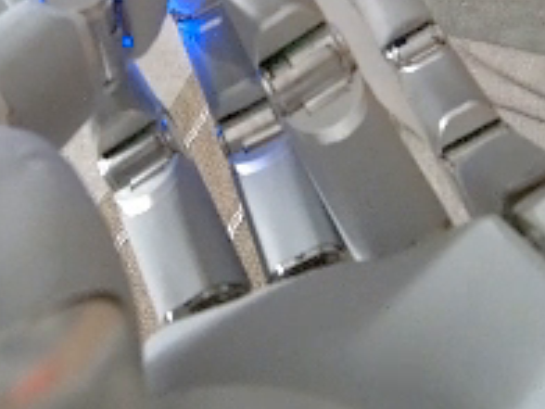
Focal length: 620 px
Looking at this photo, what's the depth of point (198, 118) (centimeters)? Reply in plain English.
The estimated depth of point (198, 118) from the camera is 83.5 cm.
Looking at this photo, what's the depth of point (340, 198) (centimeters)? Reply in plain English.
The estimated depth of point (340, 198) from the camera is 10.7 cm.
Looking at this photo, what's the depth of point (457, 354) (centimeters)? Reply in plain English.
The estimated depth of point (457, 354) from the camera is 6.6 cm.
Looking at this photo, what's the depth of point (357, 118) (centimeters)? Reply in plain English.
The estimated depth of point (357, 118) from the camera is 10.6 cm.
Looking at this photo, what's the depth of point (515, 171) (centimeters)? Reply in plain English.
The estimated depth of point (515, 171) from the camera is 11.8 cm.
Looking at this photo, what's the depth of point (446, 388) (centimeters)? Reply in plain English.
The estimated depth of point (446, 388) from the camera is 6.5 cm.
